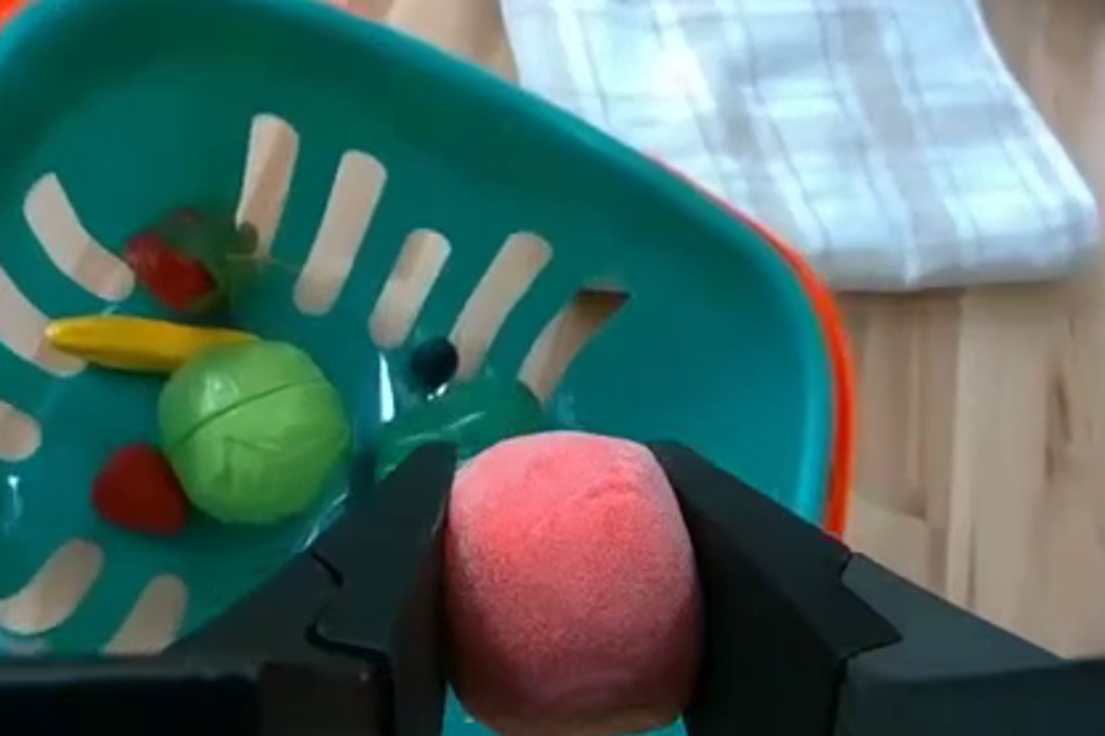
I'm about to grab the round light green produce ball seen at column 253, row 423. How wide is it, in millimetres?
45 mm
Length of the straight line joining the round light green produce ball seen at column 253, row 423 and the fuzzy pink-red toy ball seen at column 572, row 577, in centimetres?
15.4 cm
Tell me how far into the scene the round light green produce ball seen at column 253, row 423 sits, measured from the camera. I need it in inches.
8.6 in
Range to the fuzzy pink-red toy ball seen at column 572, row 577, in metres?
0.081 m
